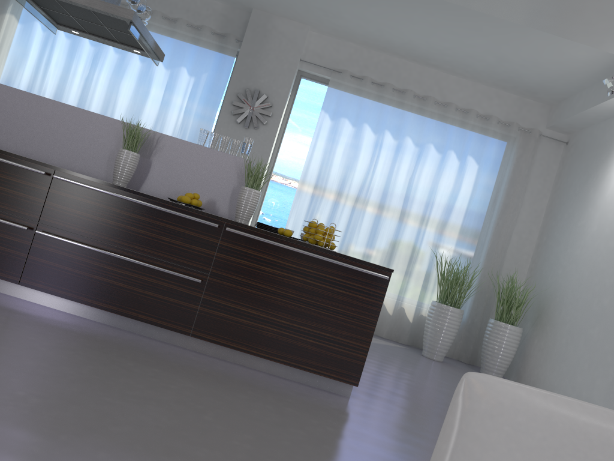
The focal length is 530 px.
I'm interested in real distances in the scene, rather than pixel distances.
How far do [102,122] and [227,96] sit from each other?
3074 mm

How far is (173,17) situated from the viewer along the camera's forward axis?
6.83 metres

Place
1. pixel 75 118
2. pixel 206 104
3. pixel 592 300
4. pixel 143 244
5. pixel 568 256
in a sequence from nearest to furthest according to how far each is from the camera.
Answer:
1. pixel 143 244
2. pixel 75 118
3. pixel 592 300
4. pixel 568 256
5. pixel 206 104

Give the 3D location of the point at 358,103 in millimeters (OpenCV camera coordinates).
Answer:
(659, -1611, 6756)

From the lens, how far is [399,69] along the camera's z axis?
689 cm

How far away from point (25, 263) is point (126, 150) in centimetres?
95

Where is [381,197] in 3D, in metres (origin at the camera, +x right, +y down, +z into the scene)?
(0.95, -0.41, 6.74)

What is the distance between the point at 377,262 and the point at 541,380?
7.47ft

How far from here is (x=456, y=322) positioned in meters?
6.11

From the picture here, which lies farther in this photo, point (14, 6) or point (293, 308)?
point (14, 6)

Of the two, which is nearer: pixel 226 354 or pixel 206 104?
pixel 226 354

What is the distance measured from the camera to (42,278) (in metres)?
3.27

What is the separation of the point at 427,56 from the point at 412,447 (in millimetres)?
5091

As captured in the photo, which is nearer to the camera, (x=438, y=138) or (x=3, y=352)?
(x=3, y=352)

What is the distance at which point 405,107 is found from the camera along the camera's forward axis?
6.76 metres

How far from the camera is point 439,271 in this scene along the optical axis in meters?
6.23

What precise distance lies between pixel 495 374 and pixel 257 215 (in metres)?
3.46

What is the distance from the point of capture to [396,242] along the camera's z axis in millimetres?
6785

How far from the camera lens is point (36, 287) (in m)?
3.27

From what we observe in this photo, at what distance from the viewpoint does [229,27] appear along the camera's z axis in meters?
6.84

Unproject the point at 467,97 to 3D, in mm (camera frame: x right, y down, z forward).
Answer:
(2088, -1723, 6898)

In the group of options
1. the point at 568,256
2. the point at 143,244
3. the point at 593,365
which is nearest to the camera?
the point at 143,244

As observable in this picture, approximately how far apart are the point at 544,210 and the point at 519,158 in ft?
2.47
